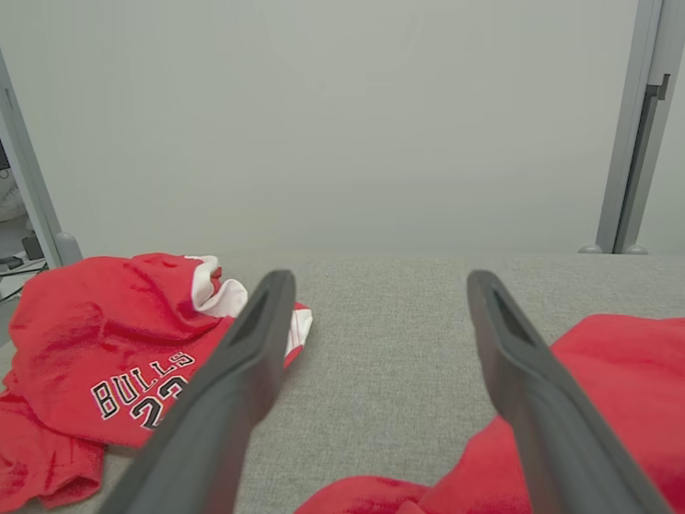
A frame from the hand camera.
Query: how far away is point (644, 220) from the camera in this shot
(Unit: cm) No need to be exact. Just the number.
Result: 66
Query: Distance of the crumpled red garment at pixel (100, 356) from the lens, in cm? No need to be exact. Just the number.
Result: 30
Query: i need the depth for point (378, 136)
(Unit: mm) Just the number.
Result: 695
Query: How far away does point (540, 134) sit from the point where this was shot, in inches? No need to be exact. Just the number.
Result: 25
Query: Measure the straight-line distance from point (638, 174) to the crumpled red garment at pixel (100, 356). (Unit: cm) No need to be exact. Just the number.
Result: 71
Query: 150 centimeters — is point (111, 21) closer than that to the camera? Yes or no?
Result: Yes
